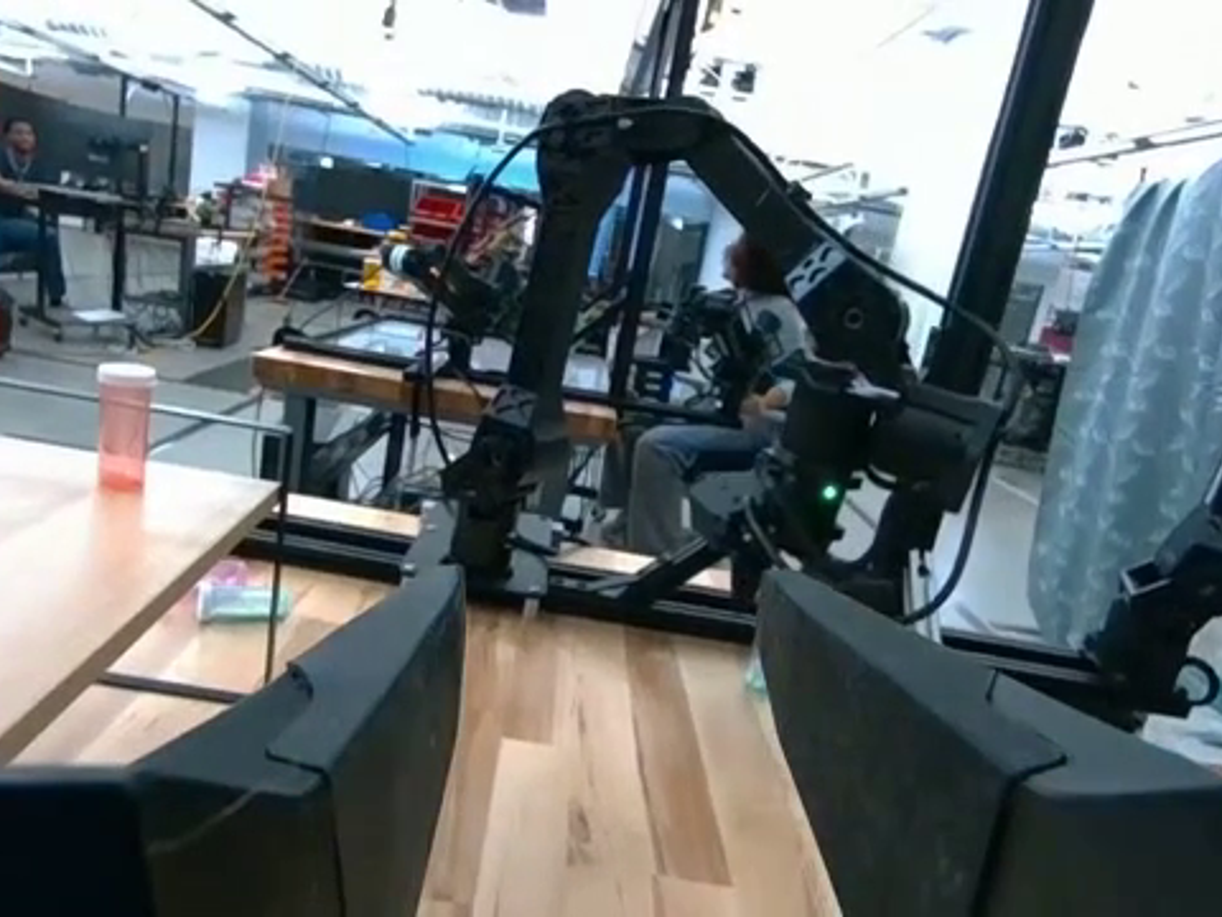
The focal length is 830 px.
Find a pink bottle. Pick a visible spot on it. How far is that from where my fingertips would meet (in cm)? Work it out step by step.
Where the fingertips would meet: pixel (629, 609), depth ≈ 11.0 cm
Pink bottle: pixel (126, 380), depth ≈ 40.2 cm
Forward = object depth - fingertip depth = 40.2 - 11.0 = 29.2 cm
Right of the fingertips ≈ -21.9 cm
Down from the fingertips ≈ -6.0 cm
Distance = √(forward² + right² + down²) = √(29.2² + (-21.9)² + (-6.0)²) = 37.0 cm
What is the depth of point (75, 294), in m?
4.786
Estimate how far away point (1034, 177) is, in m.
0.626
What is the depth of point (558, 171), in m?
0.645
